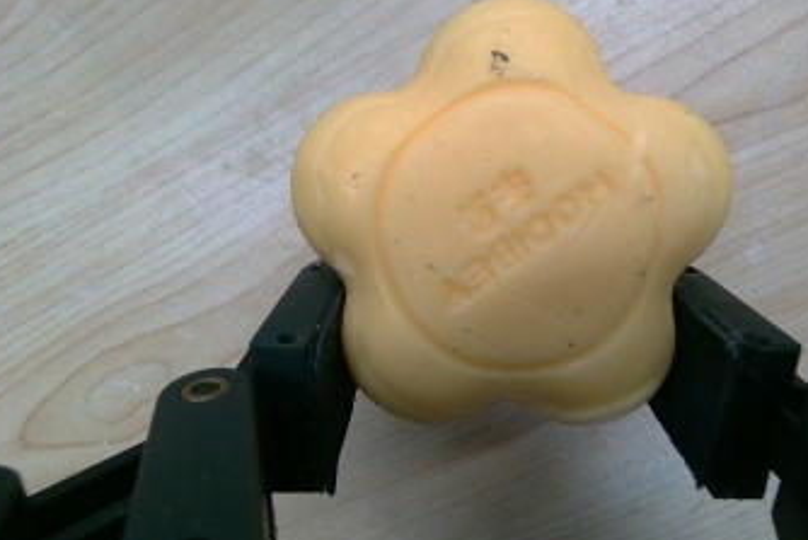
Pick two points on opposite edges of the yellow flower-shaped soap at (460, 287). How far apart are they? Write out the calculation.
Physical size ≈ 5.2 cm
Edges: (375, 397), (616, 91)
Size in pixels = √((616 - 375)² + (397 - 91)²) = 390 px
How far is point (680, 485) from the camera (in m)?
0.125
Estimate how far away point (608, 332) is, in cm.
6.7
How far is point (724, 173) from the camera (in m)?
0.069
